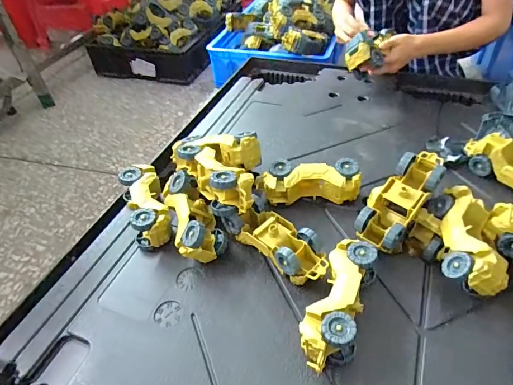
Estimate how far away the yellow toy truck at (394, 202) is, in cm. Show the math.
Edges: (426, 151), (375, 246)
Physical size ≈ 16.3 cm
Size in pixels = √((426 − 375)² + (246 − 151)²) = 108 px
Focal length ≈ 360 px
Depth = focal length × physical size ÷ size in pixels = 360 × 16.3 ÷ 108 = 54.3 cm
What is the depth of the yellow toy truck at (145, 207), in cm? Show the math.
Edges: (135, 164), (159, 247)
Physical size ≈ 14.7 cm
Size in pixels = √((159 − 135)² + (247 − 164)²) = 86 px
Depth = focal length × physical size ÷ size in pixels = 360 × 14.7 ÷ 86 = 61.5 cm
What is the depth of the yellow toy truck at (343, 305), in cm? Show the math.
Edges: (352, 239), (317, 373)
Physical size ≈ 17.6 cm
Size in pixels = √((352 − 317)² + (373 − 239)²) = 138 px
Depth = focal length × physical size ÷ size in pixels = 360 × 17.6 ÷ 138 = 45.9 cm
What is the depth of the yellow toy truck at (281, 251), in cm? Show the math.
Edges: (244, 213), (324, 275)
Physical size ≈ 14.7 cm
Size in pixels = √((324 − 244)² + (275 − 213)²) = 101 px
Depth = focal length × physical size ÷ size in pixels = 360 × 14.7 ÷ 101 = 52.4 cm
